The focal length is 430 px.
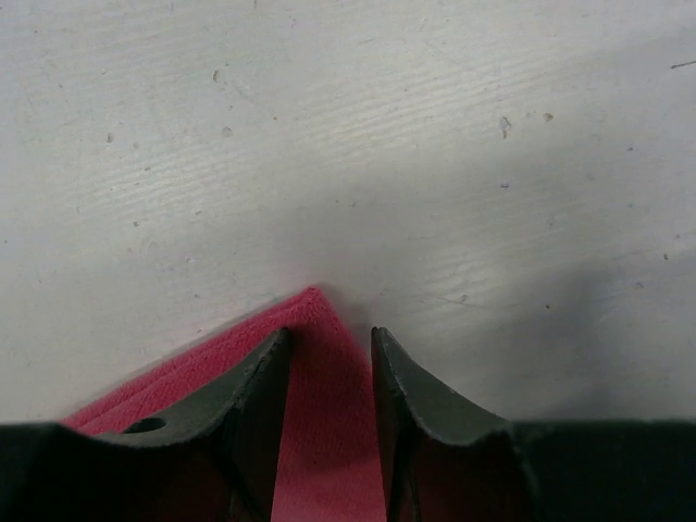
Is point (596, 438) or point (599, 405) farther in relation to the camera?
point (599, 405)

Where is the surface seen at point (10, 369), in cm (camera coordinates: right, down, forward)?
(-13.6, 4.1, 16.5)

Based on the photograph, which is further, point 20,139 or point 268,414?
point 20,139

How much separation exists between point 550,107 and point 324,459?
154 millimetres

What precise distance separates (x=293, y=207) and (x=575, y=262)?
105 mm

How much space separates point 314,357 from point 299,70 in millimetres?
102

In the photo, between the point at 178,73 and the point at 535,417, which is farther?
the point at 535,417

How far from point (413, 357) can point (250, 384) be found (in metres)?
0.083

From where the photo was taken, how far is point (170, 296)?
159 millimetres

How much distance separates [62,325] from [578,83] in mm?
208

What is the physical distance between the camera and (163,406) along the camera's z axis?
164 millimetres

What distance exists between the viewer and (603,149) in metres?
0.147

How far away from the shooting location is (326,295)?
0.158m

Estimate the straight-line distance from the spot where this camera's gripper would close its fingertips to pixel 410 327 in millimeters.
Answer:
31

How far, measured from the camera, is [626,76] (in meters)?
0.143

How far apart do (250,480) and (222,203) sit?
98 millimetres

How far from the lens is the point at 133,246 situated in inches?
6.13

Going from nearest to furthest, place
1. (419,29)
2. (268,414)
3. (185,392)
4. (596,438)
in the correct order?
(596,438)
(268,414)
(419,29)
(185,392)

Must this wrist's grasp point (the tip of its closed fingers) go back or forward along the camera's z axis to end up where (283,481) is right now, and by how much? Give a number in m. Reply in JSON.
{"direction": "forward", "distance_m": 0.019}

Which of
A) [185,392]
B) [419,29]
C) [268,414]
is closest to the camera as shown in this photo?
[268,414]

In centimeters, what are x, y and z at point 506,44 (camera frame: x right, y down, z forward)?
(5.1, -7.4, 14.1)

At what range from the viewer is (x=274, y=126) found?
14.7 cm

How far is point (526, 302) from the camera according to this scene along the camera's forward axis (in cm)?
15.8

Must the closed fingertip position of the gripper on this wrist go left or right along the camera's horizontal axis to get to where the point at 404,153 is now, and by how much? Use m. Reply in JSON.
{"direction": "right", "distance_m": 0.025}

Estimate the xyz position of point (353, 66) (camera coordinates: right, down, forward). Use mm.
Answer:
(0, -67, 143)

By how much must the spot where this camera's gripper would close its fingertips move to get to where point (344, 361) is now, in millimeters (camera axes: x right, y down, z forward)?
(4, 12, 11)

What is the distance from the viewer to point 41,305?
0.160 metres
